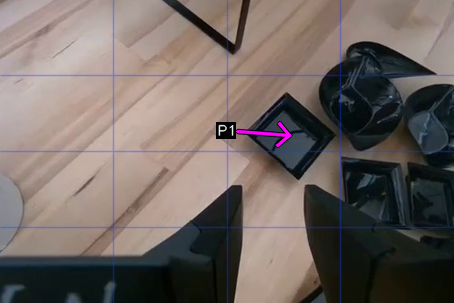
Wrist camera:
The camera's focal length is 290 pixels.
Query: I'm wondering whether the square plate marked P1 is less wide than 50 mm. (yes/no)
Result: No.
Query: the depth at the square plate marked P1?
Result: 272 mm.
